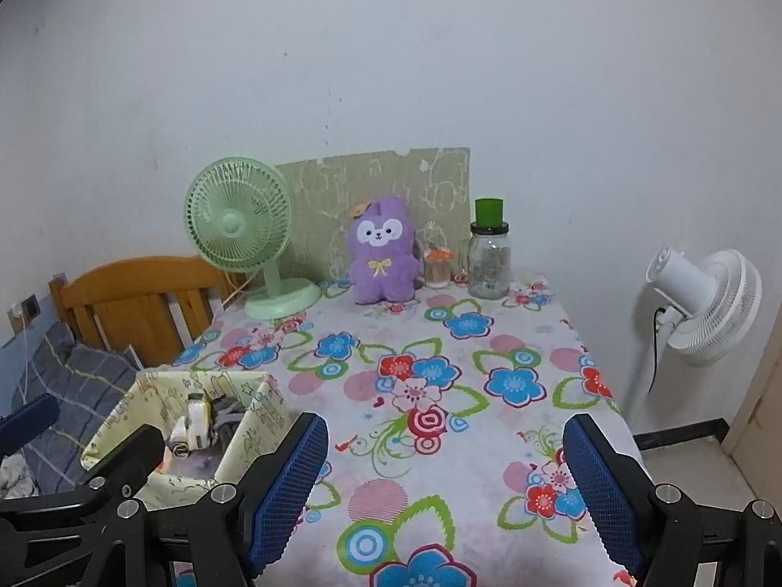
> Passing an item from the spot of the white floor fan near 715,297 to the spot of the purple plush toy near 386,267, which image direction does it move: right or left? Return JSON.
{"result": "left"}
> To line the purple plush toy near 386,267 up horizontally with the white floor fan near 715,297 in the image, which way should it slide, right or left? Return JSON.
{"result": "right"}
